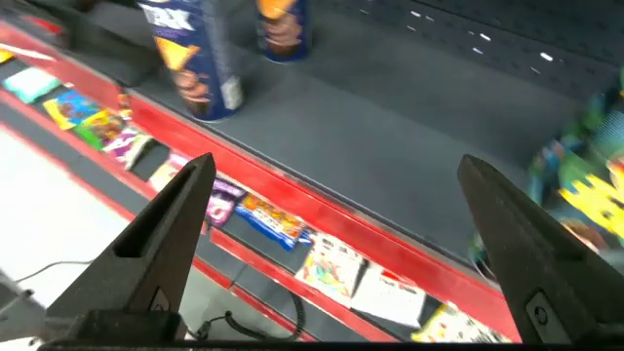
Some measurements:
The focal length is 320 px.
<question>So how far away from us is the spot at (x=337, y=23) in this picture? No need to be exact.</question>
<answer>Roughly 19 inches.</answer>
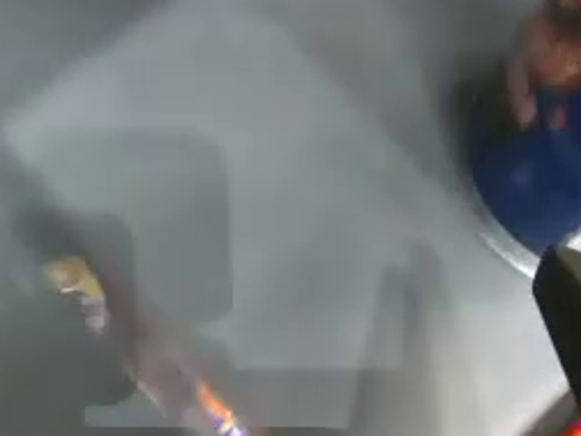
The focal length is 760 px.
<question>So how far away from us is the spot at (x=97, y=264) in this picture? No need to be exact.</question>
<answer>Roughly 7 inches.</answer>
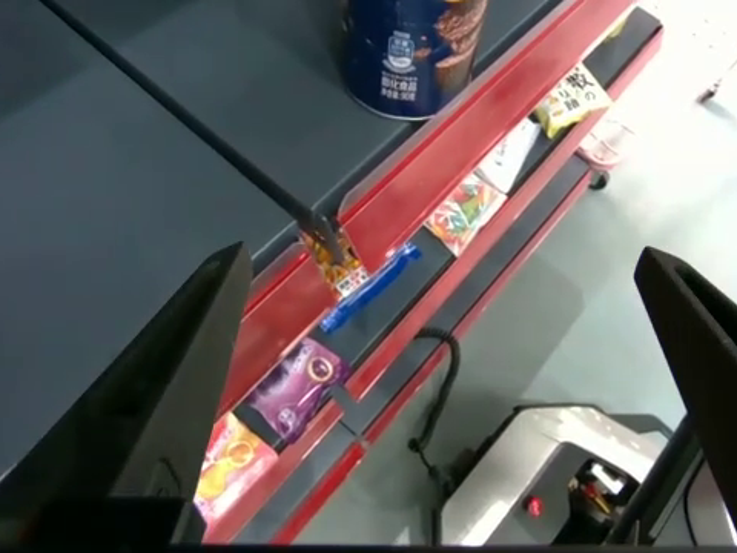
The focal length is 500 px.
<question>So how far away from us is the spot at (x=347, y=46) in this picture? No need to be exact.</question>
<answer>Roughly 9 inches.</answer>
